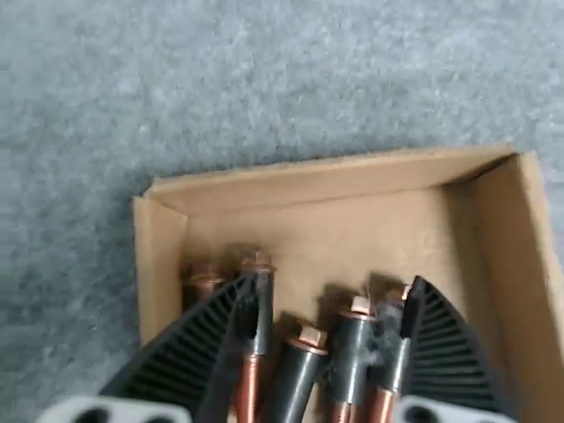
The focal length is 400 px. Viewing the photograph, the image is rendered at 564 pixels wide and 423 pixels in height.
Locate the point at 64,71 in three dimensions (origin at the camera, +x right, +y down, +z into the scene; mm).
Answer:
(-114, -70, 199)

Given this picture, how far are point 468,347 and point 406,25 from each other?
174 mm

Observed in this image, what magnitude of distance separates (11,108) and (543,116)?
0.867 ft

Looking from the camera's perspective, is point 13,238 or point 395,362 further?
point 13,238

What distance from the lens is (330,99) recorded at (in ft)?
0.655

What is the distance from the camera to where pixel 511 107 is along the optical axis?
200 mm

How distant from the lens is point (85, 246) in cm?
18.5

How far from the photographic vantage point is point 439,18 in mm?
208

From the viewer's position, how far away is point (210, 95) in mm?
199

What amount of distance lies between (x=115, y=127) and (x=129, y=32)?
5.1cm

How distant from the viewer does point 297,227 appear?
18.7 centimetres

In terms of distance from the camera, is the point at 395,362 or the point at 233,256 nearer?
the point at 395,362

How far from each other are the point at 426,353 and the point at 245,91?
15.3 cm

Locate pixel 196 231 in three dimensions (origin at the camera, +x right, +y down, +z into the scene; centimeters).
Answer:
(-4.5, 0.9, 18.6)

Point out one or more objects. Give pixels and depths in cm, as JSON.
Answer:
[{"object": "dark sleeves", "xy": [352, 347], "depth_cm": 16.4}, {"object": "mat", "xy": [263, 71], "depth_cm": 20.2}, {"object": "open cardboard box", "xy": [326, 175], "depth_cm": 15.9}]

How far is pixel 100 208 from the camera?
0.617 feet

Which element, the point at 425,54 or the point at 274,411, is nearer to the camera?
the point at 274,411

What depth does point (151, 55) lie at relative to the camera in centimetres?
20.1
